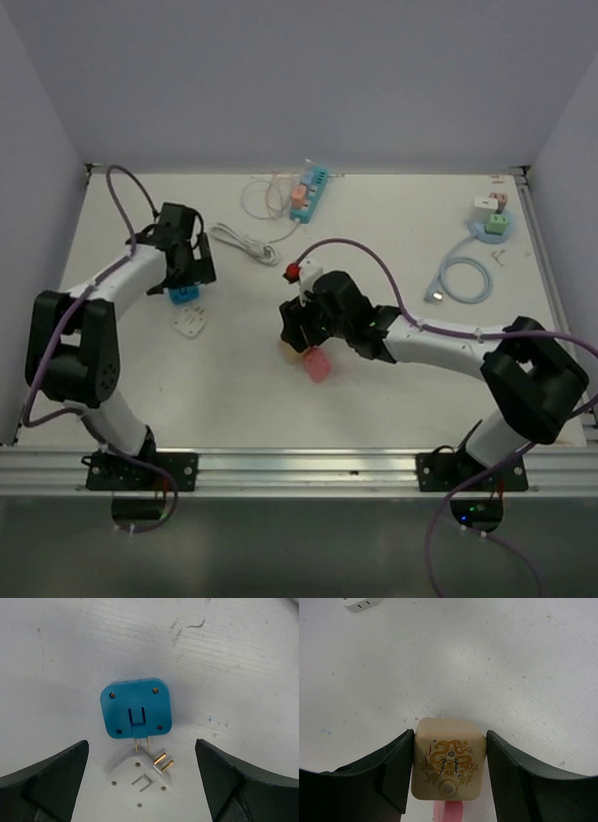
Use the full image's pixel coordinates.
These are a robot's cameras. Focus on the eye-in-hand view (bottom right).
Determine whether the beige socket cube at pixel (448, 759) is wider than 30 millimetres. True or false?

true

